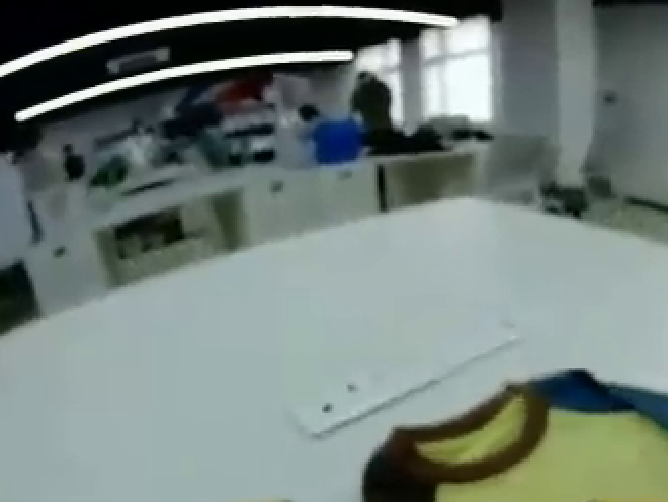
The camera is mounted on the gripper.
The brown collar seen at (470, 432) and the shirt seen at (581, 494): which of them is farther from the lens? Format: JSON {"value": "brown collar"}
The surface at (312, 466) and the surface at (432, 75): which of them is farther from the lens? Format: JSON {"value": "surface at (432, 75)"}
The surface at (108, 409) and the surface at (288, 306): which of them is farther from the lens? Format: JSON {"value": "surface at (288, 306)"}
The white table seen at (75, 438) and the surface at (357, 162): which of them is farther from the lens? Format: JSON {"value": "surface at (357, 162)"}
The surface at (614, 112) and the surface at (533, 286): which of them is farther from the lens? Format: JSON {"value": "surface at (614, 112)"}
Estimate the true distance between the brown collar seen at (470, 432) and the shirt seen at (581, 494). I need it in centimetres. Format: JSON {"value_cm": 9.9}
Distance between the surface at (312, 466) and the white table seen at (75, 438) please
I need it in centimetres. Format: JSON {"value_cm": 26.8}
